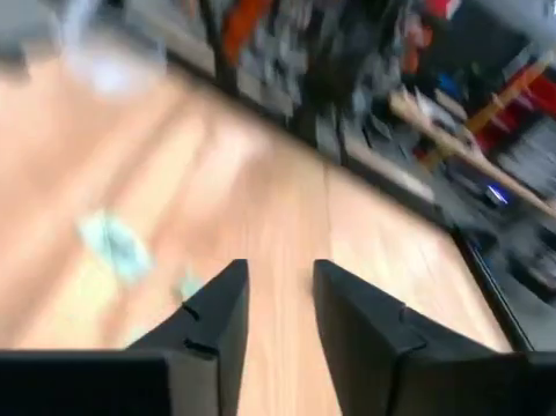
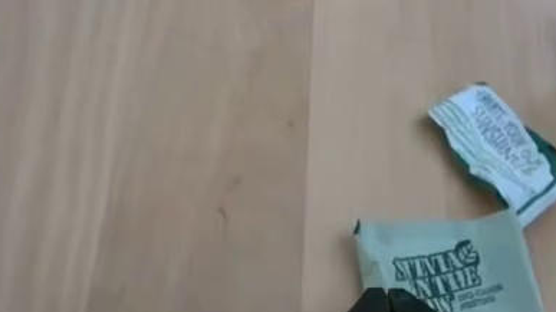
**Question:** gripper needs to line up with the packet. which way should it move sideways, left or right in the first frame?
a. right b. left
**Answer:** b

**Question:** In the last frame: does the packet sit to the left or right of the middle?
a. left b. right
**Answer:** b

